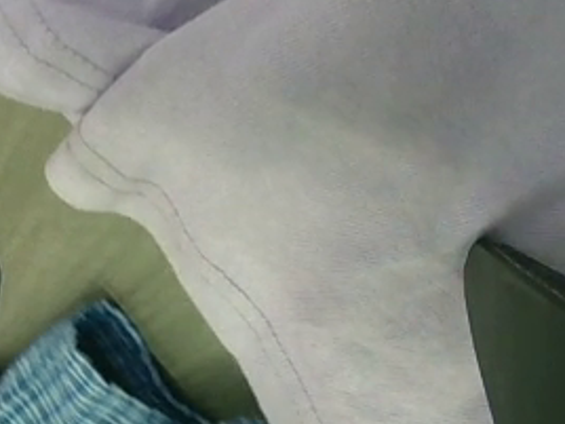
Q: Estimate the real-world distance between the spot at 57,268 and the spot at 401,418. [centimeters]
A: 12.2 centimeters.
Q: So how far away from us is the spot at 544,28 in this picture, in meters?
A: 0.111 meters.
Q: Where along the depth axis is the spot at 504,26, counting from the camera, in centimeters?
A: 11.3 centimeters.
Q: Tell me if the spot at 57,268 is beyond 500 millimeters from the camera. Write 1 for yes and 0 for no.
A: 0
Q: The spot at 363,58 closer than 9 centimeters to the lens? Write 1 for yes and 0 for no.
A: 0
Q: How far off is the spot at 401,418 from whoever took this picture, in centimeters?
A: 16.8 centimeters.
